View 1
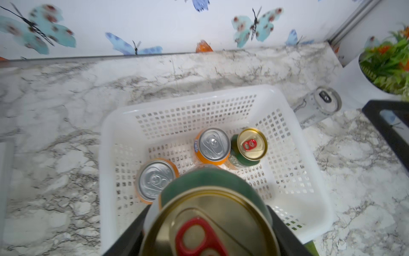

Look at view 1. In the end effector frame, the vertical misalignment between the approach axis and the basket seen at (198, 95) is 1.9 cm up.
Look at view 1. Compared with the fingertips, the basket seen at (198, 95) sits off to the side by 1.4 cm to the left.
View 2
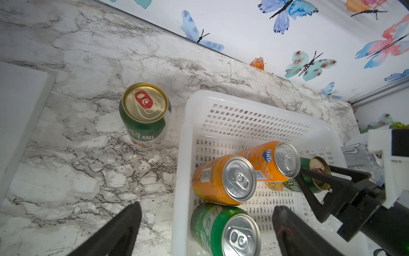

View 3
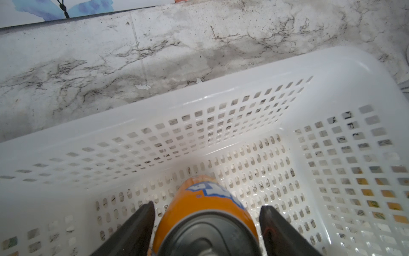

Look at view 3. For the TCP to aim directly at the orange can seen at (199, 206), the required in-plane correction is 0.4 cm to the left and 2.0 cm up.
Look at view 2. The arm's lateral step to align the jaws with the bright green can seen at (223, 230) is 2.0 cm to the right.
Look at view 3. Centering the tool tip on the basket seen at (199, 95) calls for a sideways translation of 0.5 cm to the left.
